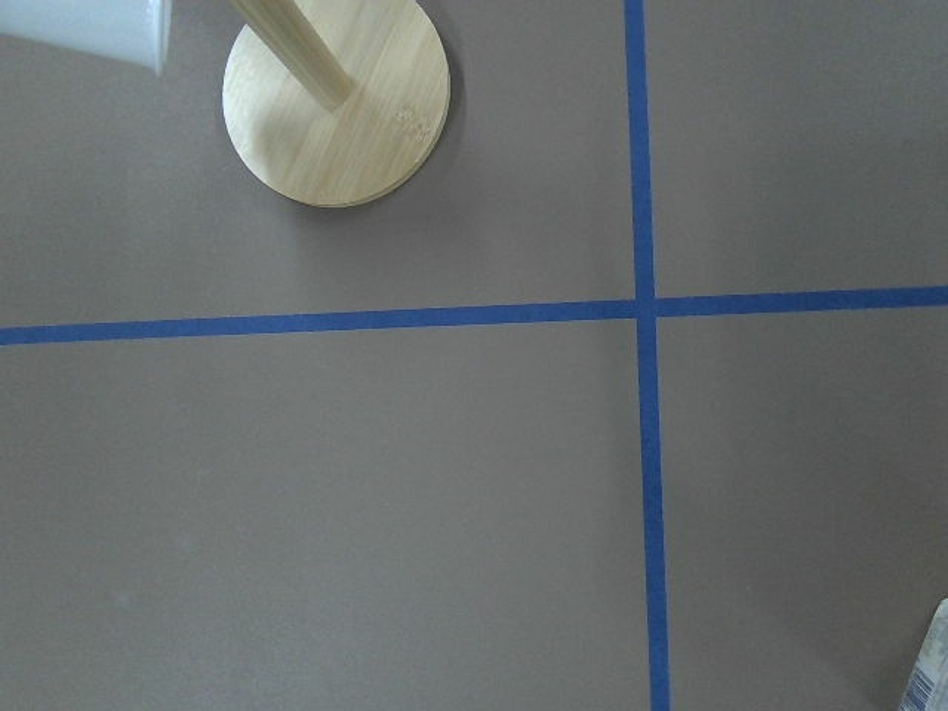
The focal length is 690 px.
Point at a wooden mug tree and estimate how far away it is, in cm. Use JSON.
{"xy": [336, 85], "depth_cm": 35.2}
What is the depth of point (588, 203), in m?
0.367
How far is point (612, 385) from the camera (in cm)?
36.5
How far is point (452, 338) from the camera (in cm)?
37.6
